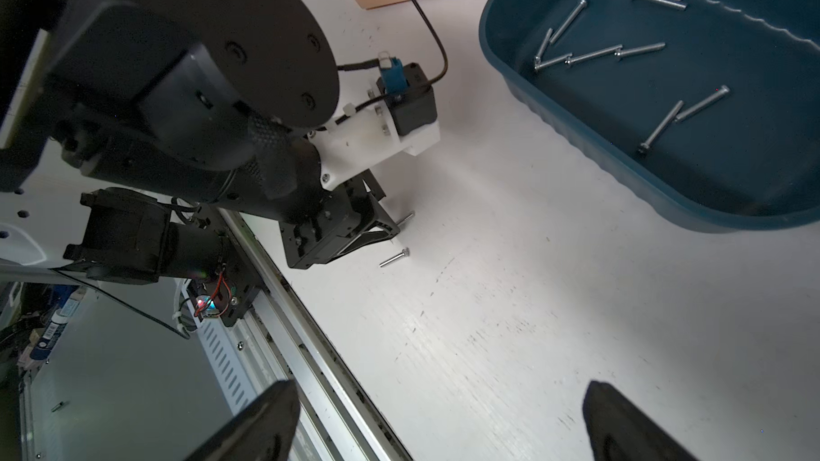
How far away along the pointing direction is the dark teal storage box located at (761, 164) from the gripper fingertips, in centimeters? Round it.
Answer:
13 cm or so.
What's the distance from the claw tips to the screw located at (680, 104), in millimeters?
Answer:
I'd put it at 260 mm.
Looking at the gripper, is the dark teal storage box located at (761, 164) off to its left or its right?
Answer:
The dark teal storage box located at (761, 164)? right.
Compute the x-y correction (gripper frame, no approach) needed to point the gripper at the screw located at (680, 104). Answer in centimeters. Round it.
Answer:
The gripper should go 18 cm right and 6 cm up.
